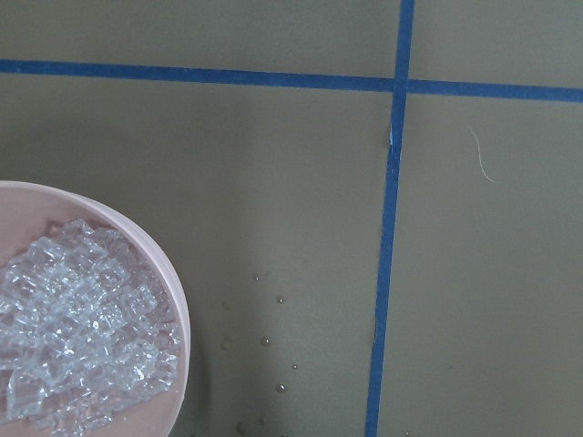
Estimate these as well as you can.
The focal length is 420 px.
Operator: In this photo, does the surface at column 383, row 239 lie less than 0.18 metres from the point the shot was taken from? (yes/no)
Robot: No
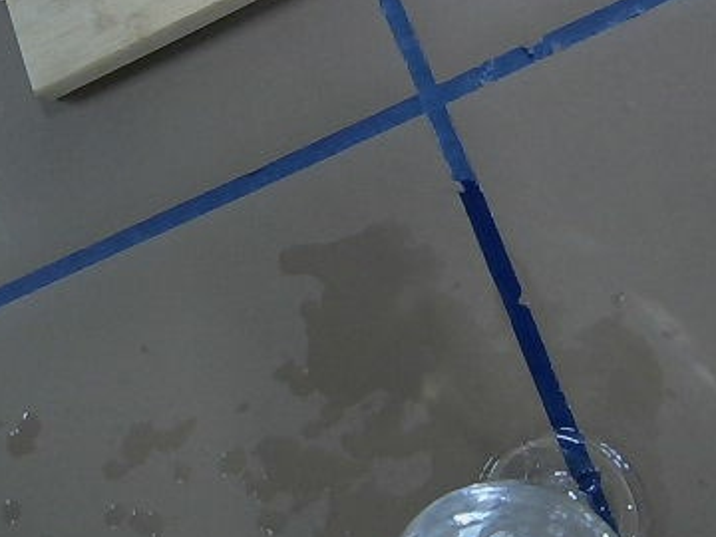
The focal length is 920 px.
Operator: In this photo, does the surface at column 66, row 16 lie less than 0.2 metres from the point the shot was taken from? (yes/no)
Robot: No
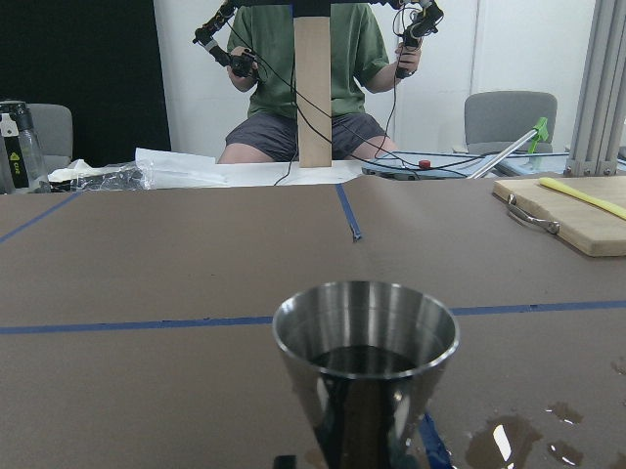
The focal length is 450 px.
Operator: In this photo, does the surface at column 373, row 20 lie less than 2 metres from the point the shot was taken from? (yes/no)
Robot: Yes
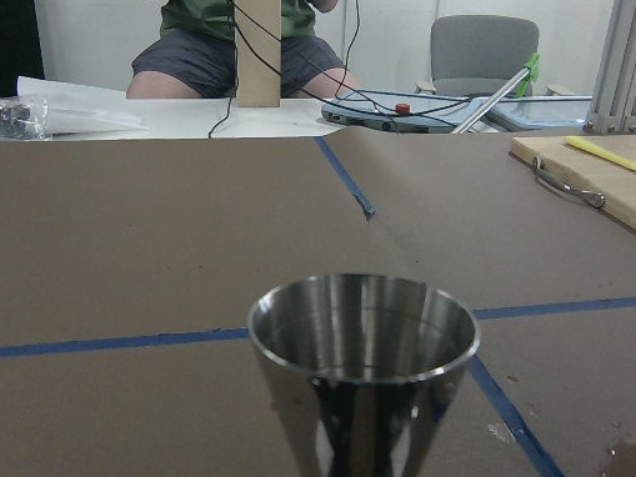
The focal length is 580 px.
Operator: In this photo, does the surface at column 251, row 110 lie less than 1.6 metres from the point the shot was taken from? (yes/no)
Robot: Yes
